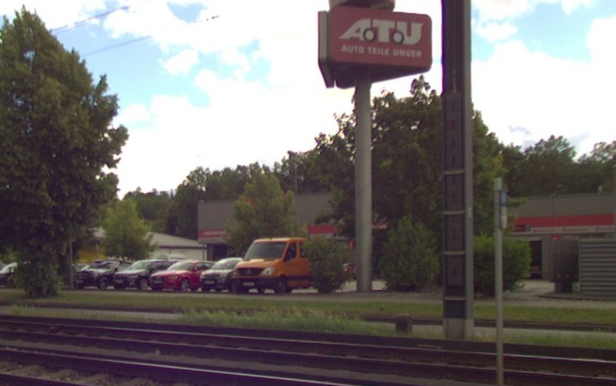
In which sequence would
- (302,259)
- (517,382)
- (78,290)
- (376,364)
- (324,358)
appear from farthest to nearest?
1. (78,290)
2. (302,259)
3. (324,358)
4. (376,364)
5. (517,382)

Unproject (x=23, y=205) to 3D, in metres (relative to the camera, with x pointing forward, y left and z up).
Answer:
(28.14, 11.30, -0.41)

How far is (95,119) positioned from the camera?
99.6 feet

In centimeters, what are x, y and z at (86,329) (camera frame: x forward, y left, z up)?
(1398, 435, -260)

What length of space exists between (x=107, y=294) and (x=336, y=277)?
1085cm

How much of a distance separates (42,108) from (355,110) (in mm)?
13963

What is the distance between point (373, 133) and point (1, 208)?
52.3 feet

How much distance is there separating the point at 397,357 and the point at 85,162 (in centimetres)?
2163

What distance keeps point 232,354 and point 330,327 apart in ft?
8.82

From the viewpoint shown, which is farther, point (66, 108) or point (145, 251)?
point (145, 251)

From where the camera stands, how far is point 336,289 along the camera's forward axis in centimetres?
2839

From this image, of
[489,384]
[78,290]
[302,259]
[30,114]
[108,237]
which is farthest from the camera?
[108,237]

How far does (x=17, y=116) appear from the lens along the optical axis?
2797cm

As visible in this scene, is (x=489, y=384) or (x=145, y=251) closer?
(x=489, y=384)

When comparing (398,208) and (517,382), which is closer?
(517,382)

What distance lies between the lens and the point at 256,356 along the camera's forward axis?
10.1 m

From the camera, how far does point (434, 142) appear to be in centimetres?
3264

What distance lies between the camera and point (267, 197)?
48.2 metres

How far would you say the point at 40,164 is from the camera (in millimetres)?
27803

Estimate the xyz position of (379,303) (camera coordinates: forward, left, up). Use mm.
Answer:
(22740, -2094, -3242)

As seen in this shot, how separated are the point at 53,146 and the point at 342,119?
1308cm

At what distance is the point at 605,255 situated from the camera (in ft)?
98.8

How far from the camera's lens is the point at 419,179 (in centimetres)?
3307
